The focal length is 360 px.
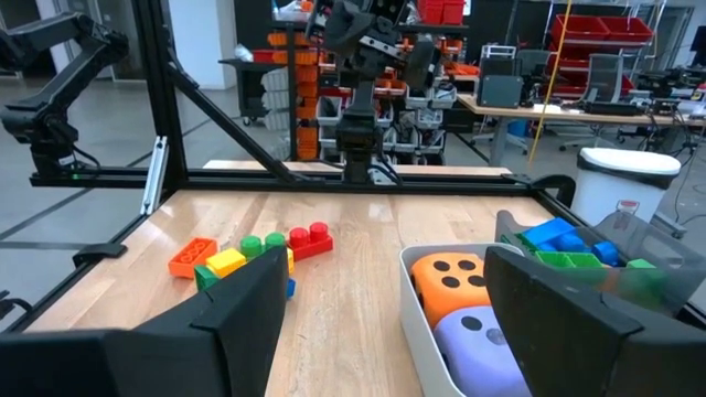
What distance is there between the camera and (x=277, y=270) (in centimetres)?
9.1

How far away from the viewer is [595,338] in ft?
0.208

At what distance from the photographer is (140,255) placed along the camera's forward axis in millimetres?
498

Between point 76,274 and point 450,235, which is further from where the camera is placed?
point 450,235

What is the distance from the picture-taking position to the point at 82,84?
0.677 metres

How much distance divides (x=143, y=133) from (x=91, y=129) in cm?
62.4

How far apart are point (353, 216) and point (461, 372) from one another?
1.318ft

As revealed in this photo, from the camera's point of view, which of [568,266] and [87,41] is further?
[87,41]

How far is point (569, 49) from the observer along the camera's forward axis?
14.720 ft

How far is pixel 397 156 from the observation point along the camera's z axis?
240.4 centimetres

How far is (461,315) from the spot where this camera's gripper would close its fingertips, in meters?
0.210

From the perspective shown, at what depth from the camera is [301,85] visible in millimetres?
2669

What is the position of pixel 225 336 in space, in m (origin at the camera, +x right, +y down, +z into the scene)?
(-0.024, 0.025, 0.064)

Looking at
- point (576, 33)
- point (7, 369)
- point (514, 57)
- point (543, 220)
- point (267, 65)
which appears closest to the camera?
point (7, 369)

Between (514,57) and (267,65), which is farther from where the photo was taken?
(267,65)

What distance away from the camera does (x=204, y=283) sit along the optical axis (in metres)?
0.398

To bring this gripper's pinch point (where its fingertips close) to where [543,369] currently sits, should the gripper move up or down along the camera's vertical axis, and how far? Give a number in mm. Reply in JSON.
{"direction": "down", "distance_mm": 19}

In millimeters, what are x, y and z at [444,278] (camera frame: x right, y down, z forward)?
(84, 74, 336)

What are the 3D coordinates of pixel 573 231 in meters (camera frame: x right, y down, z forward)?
(0.281, 0.039, 0.456)

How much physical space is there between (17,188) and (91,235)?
3.995ft

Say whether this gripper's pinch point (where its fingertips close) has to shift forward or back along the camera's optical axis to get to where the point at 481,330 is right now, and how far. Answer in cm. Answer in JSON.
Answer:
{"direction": "forward", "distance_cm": 16.7}

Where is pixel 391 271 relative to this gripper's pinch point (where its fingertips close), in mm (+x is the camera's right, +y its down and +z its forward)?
(38, 78, 375)

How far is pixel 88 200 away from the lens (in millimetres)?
2633

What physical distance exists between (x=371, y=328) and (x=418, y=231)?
0.773 ft

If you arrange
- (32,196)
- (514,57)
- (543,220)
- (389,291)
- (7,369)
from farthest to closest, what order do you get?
(32,196)
(514,57)
(543,220)
(389,291)
(7,369)

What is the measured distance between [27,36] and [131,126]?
385.8 centimetres

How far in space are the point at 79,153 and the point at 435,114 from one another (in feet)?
6.352
